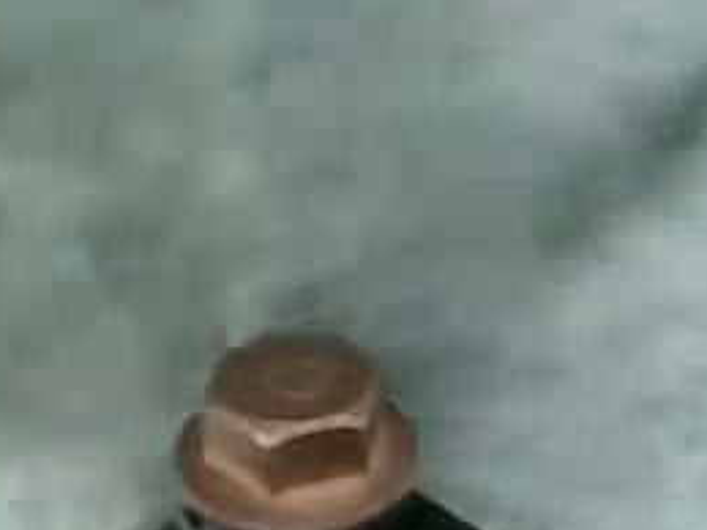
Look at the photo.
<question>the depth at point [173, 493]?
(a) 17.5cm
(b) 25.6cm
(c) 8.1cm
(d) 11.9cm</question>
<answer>d</answer>
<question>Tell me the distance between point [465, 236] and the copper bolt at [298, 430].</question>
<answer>2.2cm</answer>
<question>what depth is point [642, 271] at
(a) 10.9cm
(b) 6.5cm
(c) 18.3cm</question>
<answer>a</answer>
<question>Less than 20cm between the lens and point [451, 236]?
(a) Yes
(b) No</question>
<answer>a</answer>
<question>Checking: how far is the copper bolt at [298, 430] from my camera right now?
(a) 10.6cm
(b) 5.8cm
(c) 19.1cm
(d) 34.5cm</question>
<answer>a</answer>
